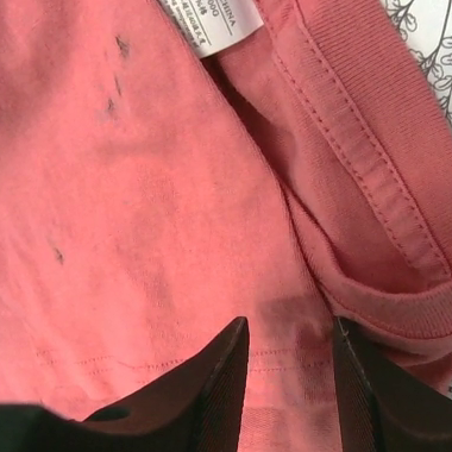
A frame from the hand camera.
Since the white label near x=213, y=8 won't move, the cloth near x=123, y=195 must go to the right in the image to meet it.
Vertical direction in the photo, the cloth near x=123, y=195 to the white label near x=213, y=8: up.
